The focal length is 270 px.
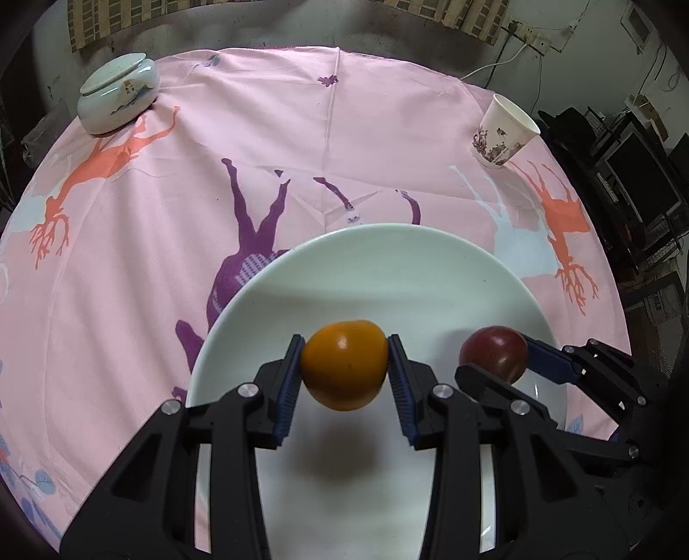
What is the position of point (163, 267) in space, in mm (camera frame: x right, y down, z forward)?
(-128, -4, 155)

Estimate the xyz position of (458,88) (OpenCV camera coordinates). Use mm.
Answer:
(216, -351, 377)

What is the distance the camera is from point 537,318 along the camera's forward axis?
0.16 m

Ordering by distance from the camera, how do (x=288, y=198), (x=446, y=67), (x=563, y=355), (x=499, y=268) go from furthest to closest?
(x=446, y=67)
(x=288, y=198)
(x=499, y=268)
(x=563, y=355)

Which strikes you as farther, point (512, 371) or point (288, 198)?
point (288, 198)

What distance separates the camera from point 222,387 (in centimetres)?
11.8

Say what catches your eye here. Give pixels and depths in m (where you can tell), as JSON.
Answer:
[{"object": "orange fruit", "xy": [343, 364], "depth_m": 0.096}, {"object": "pink printed tablecloth", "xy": [215, 181], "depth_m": 0.196}, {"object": "plum", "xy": [494, 353], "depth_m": 0.115}, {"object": "white plate", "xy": [388, 267], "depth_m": 0.171}, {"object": "lidded white ceramic jar", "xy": [119, 99]}, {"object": "paper cup", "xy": [504, 132], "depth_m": 0.232}]

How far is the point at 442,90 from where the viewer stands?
35.4 cm

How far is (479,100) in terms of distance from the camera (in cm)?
37.1

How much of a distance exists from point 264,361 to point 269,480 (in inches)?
2.91

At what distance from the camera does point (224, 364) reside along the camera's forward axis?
120 mm

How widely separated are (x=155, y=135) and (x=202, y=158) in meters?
0.10

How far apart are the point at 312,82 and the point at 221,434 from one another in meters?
0.38

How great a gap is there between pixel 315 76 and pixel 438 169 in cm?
22.4

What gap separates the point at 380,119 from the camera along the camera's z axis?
10.93 inches

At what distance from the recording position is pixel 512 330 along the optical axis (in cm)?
12.5

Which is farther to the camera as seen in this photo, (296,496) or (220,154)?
(220,154)

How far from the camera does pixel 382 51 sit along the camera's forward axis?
2.237ft
